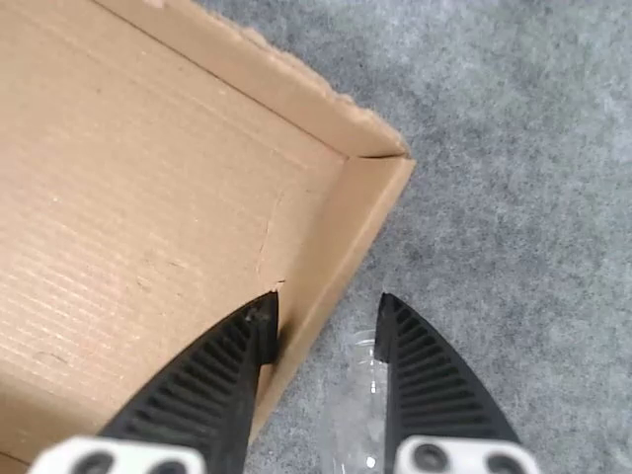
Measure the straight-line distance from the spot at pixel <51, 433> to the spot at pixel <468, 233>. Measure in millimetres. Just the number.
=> 161
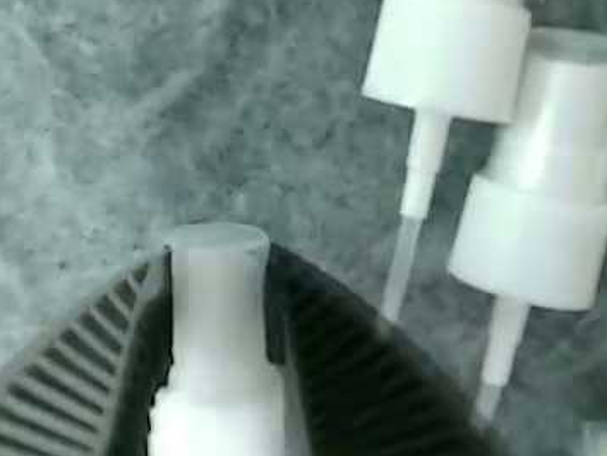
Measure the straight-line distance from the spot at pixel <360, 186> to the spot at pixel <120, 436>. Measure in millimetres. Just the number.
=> 61
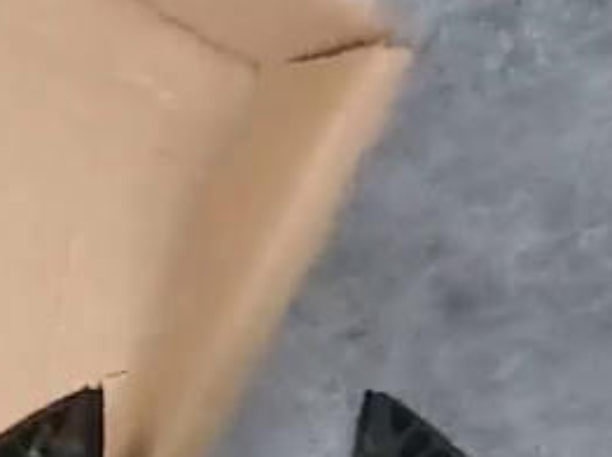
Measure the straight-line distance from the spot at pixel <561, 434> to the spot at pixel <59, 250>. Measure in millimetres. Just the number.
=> 83
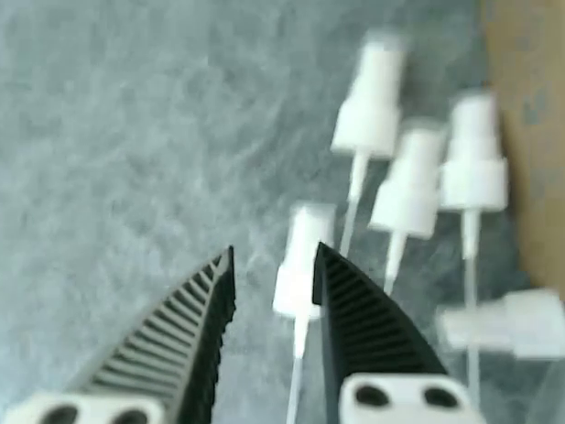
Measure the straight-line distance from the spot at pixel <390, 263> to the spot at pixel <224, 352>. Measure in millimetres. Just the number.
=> 77
